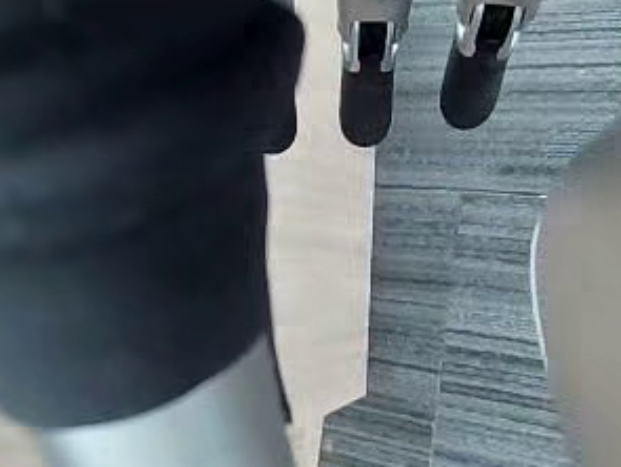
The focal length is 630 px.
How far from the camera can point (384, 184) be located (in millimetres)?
671

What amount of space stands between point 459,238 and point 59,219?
0.61 m

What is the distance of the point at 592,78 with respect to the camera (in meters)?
0.60

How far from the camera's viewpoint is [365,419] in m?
0.66

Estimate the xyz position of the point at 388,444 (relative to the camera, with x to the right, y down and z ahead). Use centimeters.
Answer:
(7.9, 21.8, 64.6)

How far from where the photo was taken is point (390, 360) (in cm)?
65.2

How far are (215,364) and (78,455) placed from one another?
14 millimetres

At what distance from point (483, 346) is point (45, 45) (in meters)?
0.62

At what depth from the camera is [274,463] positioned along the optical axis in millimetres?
61

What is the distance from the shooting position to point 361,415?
66.0cm

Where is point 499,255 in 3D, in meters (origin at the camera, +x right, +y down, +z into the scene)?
(0.181, 0.022, 0.621)

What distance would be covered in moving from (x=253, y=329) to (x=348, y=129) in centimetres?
15.2

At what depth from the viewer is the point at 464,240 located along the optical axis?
634 millimetres

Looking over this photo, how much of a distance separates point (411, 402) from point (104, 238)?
2.067ft

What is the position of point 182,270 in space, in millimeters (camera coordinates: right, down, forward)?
(-10, 3, 50)

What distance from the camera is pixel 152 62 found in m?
0.05

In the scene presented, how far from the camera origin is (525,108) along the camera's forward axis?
624 mm
